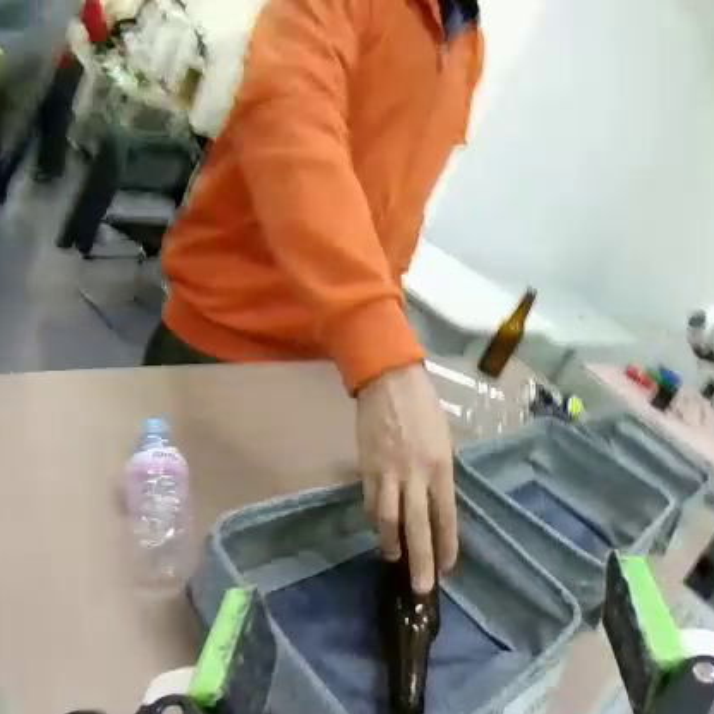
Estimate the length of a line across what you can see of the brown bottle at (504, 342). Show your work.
True size ~ 18.6 cm
Edge pixels: (486, 373), (535, 292)
Size in pixels = sqrt((535 - 486)**2 + (373 - 292)**2) = 95 px
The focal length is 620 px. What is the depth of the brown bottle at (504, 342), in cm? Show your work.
Distance = focal length * true size / size in pixels = 620 * 18.6 / 95 = 121.4 cm
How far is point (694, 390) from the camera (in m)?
2.685
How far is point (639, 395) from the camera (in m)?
2.122
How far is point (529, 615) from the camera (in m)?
0.573
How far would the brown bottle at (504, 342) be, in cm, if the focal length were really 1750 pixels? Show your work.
Distance = focal length * true size / size in pixels = 1750 * 18.6 / 95 = 342.6 cm
